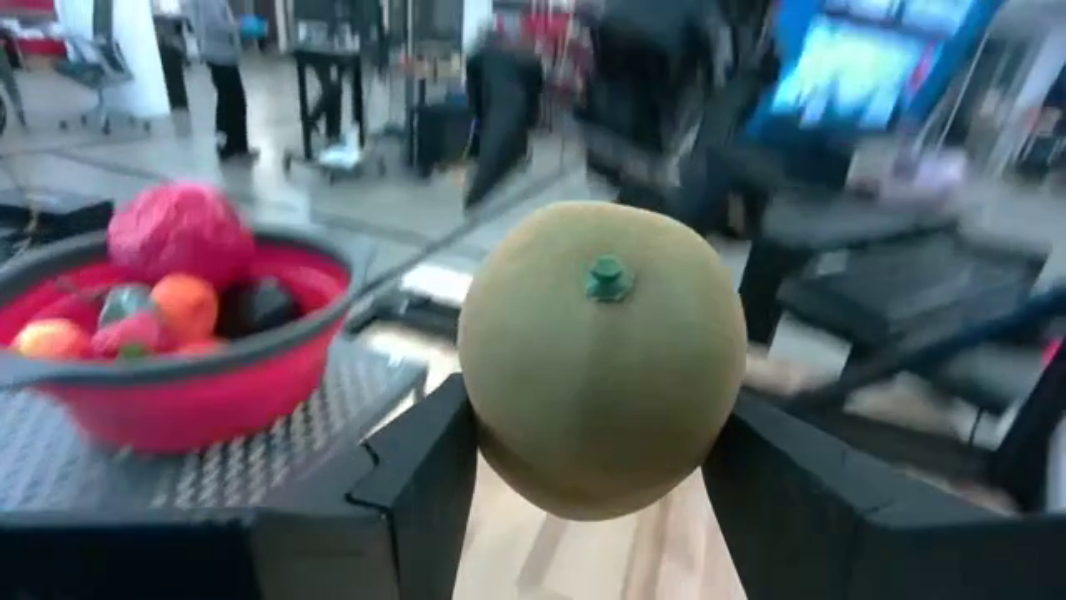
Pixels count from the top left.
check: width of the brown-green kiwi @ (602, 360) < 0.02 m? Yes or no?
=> No
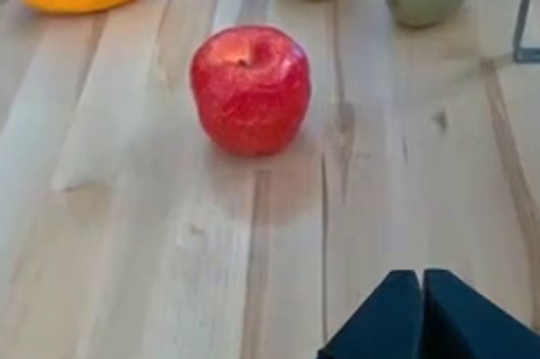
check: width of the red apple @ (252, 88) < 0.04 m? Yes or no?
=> No
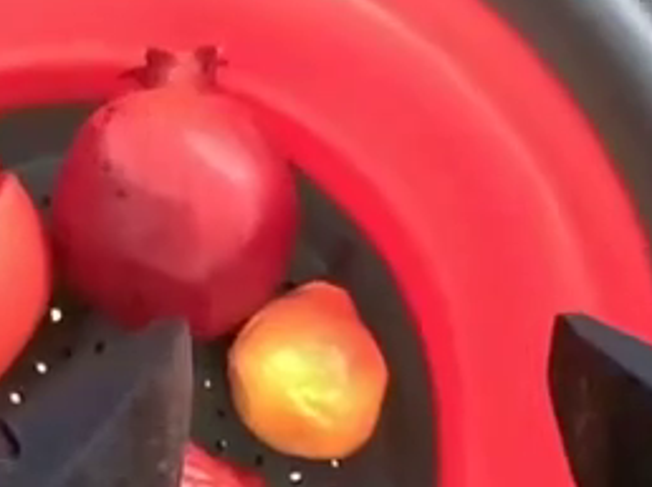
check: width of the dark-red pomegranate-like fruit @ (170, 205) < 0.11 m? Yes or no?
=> Yes
